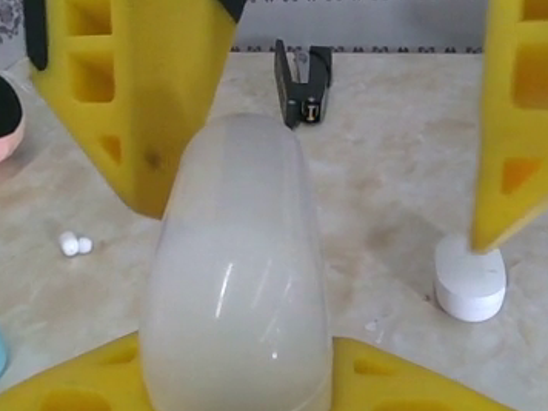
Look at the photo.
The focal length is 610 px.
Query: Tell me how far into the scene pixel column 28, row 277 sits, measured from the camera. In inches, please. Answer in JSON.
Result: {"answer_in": 17.7}
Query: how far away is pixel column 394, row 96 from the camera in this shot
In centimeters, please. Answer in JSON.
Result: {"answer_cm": 62.2}
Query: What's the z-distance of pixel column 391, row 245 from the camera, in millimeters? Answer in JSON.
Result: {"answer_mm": 440}
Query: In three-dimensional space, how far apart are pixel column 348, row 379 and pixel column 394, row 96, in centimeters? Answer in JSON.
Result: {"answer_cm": 57.2}
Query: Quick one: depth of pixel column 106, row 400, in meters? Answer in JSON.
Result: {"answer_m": 0.070}
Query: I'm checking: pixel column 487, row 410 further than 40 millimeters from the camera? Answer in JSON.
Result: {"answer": true}
